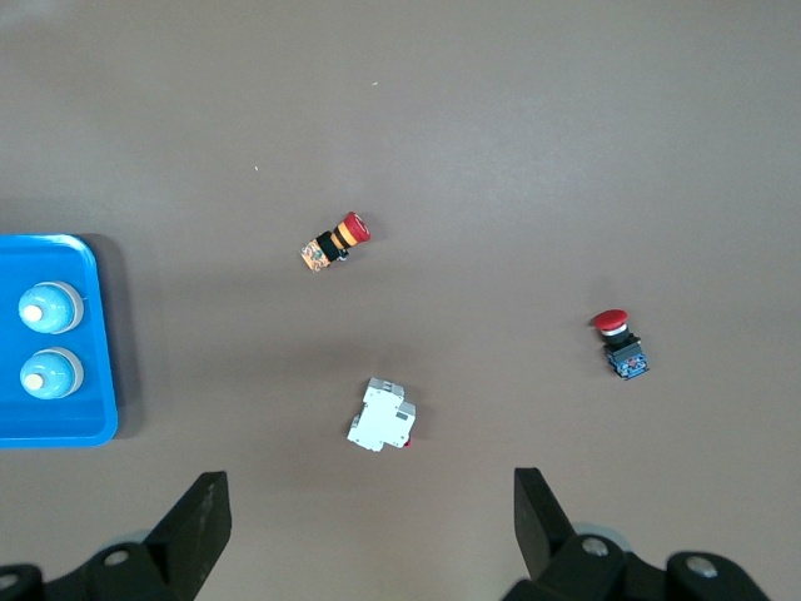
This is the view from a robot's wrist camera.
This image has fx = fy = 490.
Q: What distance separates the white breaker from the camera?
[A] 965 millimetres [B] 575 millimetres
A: [B] 575 millimetres
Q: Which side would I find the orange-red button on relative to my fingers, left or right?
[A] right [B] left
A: [B] left
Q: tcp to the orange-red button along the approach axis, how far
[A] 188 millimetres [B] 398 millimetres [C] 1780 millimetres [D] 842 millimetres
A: [B] 398 millimetres
